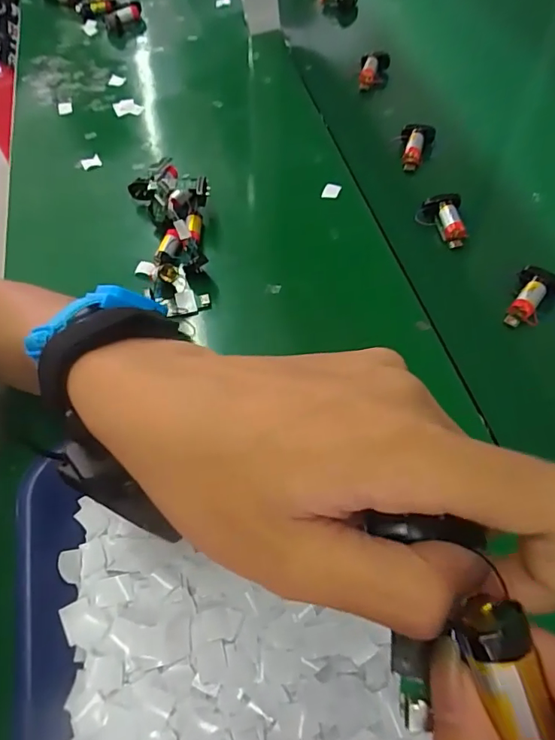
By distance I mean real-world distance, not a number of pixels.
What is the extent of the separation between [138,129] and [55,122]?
0.104 metres

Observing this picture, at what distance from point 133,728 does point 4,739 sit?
0.204 ft

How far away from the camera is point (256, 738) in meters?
0.236

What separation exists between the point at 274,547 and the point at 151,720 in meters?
0.189

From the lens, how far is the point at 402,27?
1071 mm

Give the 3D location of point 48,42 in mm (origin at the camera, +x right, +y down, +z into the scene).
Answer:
(-313, -447, 644)

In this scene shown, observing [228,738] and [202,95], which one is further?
[202,95]

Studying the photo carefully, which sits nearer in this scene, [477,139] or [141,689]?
[141,689]

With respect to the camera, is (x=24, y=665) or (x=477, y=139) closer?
(x=24, y=665)

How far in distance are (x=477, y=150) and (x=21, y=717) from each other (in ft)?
3.317

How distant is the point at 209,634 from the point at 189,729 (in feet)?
0.141

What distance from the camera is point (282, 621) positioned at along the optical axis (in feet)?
0.856

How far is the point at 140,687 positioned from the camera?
0.247m

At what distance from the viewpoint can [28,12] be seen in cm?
70.8

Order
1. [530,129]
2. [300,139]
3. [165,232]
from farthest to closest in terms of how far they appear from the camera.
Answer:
[530,129]
[300,139]
[165,232]

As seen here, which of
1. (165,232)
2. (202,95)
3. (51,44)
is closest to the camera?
(165,232)

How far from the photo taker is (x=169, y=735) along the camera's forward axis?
0.236m

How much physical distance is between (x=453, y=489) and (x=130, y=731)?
0.234 meters

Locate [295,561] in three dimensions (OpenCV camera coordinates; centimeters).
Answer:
(0.5, 4.8, 11.8)

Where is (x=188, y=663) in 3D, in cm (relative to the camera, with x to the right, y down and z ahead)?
(-4.8, 15.8, 25.4)

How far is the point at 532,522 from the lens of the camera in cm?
10.4

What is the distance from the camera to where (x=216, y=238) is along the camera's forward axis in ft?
1.517

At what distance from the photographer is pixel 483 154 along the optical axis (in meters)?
0.885
